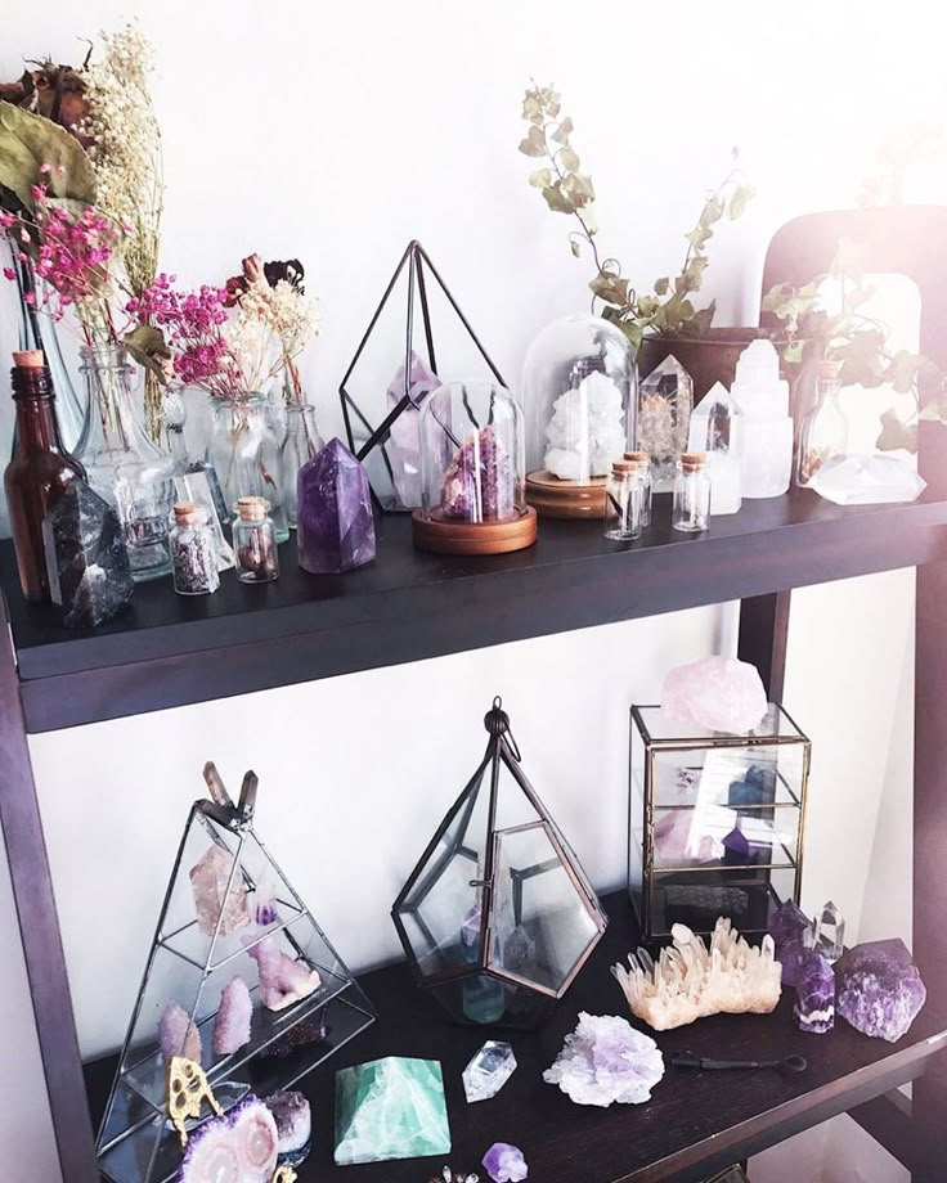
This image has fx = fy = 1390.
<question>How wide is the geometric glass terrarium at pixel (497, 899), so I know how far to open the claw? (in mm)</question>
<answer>Just about 152 mm.</answer>
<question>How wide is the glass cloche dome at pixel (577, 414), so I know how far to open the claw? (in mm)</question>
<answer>Just about 79 mm.</answer>
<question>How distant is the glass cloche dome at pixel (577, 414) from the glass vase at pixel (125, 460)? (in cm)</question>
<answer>Roughly 31.8 cm in a straight line.</answer>
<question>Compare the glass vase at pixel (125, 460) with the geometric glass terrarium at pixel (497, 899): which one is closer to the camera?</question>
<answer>Looks like the glass vase.</answer>
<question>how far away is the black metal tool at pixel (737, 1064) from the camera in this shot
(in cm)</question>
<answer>The camera is 104.0 cm from the black metal tool at pixel (737, 1064).</answer>
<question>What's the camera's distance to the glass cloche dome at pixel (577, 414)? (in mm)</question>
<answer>That's 987 mm.</answer>
